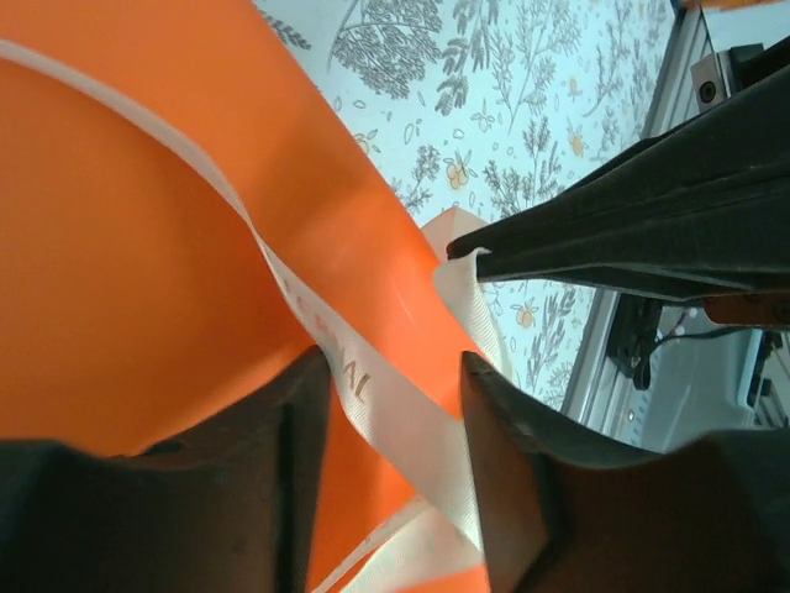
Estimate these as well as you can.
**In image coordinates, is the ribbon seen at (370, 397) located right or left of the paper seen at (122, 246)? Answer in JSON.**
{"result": "right"}

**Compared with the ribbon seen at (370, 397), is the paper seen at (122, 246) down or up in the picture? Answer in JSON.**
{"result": "up"}

